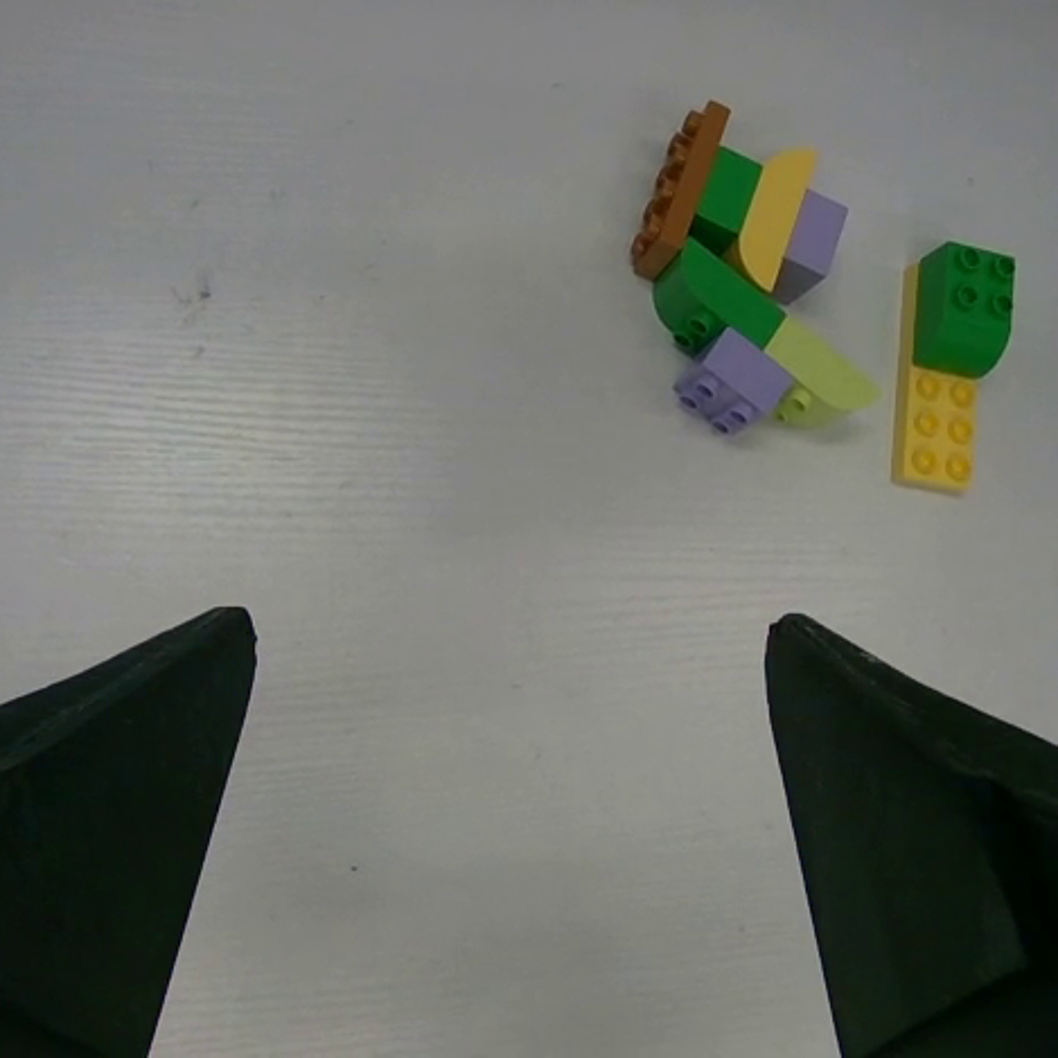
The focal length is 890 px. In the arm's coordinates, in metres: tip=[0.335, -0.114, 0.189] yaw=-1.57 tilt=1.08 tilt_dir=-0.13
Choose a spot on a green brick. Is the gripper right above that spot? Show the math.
Green brick: at (966, 280)
Going straight down, the gripper lands at: (407, 663)
Offset right in the picture ≈ 0.213 m
Offset up in the picture ≈ 0.151 m
Picture right, in the arm's axes = (cos(yaw), sin(yaw)) = (cos(-1.57), sin(-1.57)) = (0.001, -1.000)
Picture up, in the arm's axes = (-sin(yaw), cos(yaw)) = (1.000, 0.001)
Move = offset right * picture right + offset up * picture up = 0.213 * (0.001, -1.000) + 0.151 * (1.000, 0.001) = (0.151, -0.213) m
Target = tip + move = (0.335, -0.114) + (0.151, -0.213) = (0.486, -0.327) m
Distance to move = sqrt(0.151^2 + (-0.213)^2) = 0.261 m
Lined up (within 0.02 m)? 0.261 >= 0.02, so no
